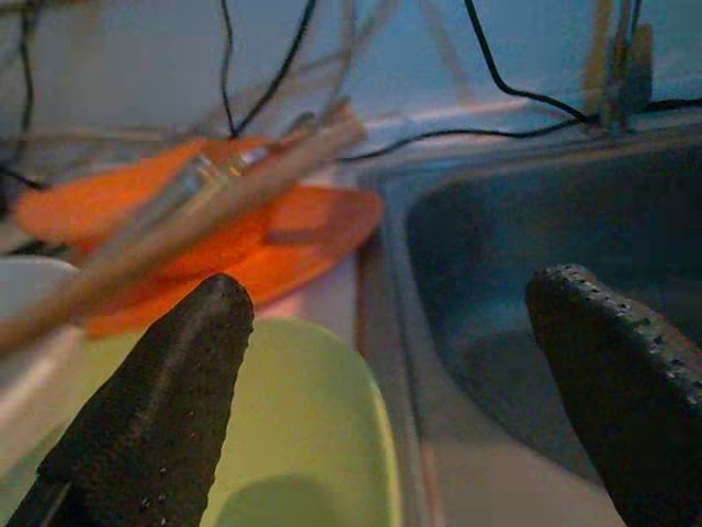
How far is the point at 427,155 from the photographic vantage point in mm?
449

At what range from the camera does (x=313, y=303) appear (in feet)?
0.779

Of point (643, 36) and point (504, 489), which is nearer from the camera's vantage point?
point (504, 489)

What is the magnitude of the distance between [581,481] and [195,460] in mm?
113

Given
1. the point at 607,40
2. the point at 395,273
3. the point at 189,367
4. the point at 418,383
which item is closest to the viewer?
the point at 189,367

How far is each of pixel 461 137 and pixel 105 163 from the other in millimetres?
390

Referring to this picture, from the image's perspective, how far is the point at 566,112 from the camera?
45.1 centimetres

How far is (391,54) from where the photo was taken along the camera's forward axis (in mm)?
436

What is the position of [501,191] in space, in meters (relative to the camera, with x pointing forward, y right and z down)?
(0.406, 0.135, -0.065)

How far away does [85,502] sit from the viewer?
52mm

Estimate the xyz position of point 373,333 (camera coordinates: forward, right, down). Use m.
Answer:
(0.208, 0.009, 0.033)

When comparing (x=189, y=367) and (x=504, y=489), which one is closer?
(x=189, y=367)

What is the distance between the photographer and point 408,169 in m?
0.425

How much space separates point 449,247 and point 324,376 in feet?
0.867

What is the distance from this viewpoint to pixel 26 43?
0.434 m

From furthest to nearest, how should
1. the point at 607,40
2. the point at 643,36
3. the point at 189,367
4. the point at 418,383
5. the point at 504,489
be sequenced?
1. the point at 607,40
2. the point at 643,36
3. the point at 418,383
4. the point at 504,489
5. the point at 189,367

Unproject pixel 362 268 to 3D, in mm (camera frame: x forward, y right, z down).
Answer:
(266, 5, 3)

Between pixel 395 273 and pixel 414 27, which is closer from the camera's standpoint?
pixel 395 273

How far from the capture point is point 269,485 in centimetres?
13.1

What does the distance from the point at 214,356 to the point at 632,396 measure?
69 millimetres

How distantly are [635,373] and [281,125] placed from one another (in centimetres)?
44.9

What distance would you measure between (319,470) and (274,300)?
0.127 metres

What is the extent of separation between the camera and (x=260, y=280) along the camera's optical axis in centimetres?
25.6
